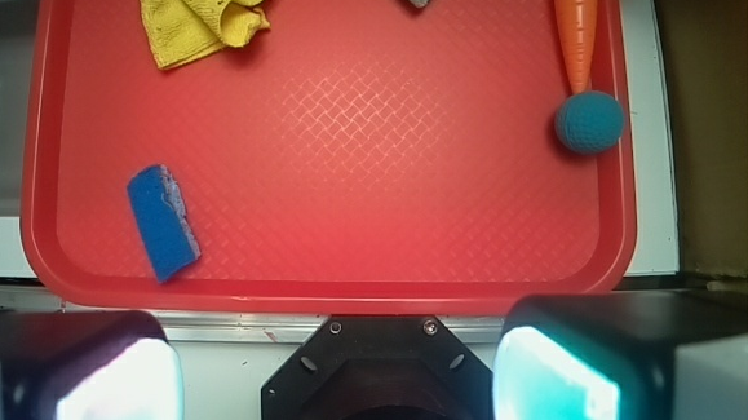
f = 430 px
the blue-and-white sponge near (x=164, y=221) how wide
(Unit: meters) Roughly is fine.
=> 0.03m
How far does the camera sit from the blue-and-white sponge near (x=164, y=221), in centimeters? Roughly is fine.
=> 28cm
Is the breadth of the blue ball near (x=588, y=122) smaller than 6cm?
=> yep
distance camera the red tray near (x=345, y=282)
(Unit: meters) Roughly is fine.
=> 0.29m
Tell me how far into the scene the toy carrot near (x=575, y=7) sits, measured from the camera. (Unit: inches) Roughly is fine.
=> 11in
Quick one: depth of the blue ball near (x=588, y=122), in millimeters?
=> 271mm
